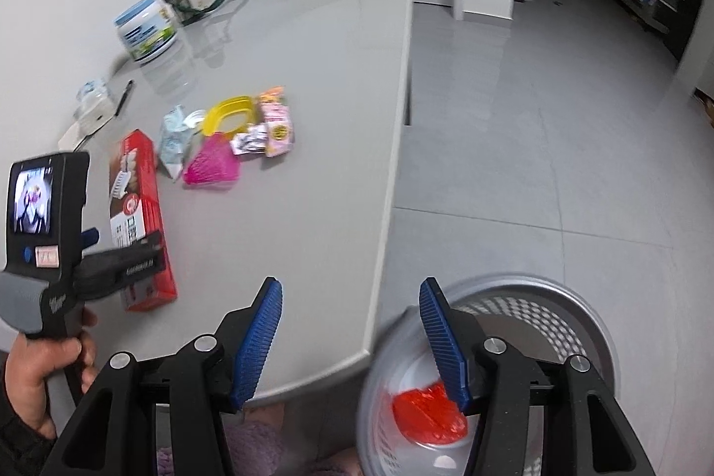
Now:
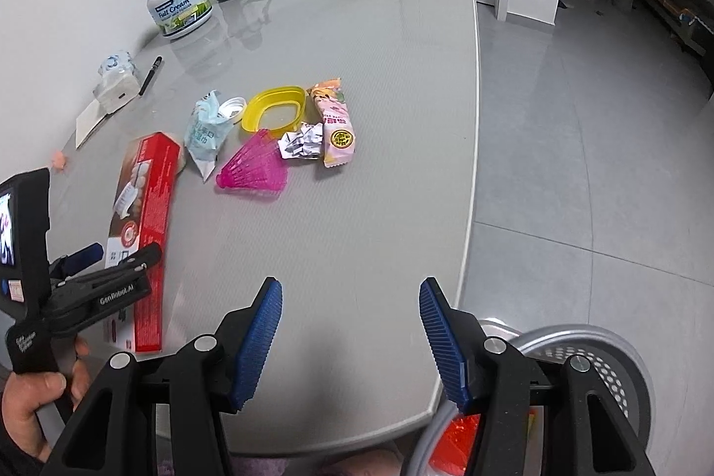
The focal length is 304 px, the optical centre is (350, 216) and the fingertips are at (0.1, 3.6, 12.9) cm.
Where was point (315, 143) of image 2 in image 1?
[260, 140]
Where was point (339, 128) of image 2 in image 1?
[278, 124]
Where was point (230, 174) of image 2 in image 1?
[195, 172]
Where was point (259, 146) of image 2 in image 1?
[216, 147]
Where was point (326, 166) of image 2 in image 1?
[268, 156]
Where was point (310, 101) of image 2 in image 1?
[257, 106]
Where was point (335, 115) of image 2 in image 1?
[276, 115]
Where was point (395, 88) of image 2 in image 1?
[330, 89]
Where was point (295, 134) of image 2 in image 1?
[245, 134]
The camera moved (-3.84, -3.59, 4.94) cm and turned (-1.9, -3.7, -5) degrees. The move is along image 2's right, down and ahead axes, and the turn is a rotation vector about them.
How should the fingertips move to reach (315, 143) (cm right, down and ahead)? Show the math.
In image 1: (260, 140)
Lens distortion: too large to triangulate
Estimated depth ≈ 27.0 cm
Right of the camera = (x − centre x) × depth / focal length = (315 − 350) × 27.0 / 304 = -3.1 cm
Down from the camera = (y − centre y) × depth / focal length = (143 − 216) × 27.0 / 304 = -6.5 cm
Offset = (right, down, depth) − fingertips = (-3.1, -6.5, 27.0) − (0.1, 3.6, 12.9) = (-3.2, -10.1, 14.1) cm
If I closed now, would that point be between the fingertips? no
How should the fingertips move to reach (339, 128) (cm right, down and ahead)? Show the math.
In image 1: (278, 124)
Lens distortion: too large to triangulate
Estimated depth ≈ 26.0 cm
Right of the camera ≈ -0.9 cm
Down from the camera ≈ -7.7 cm
Offset = (right, down, depth) − fingertips = (-0.9, -7.7, 26.0) − (0.1, 3.6, 12.9) = (-1.0, -11.3, 13.1) cm
If I closed now, would that point be between the fingertips? no
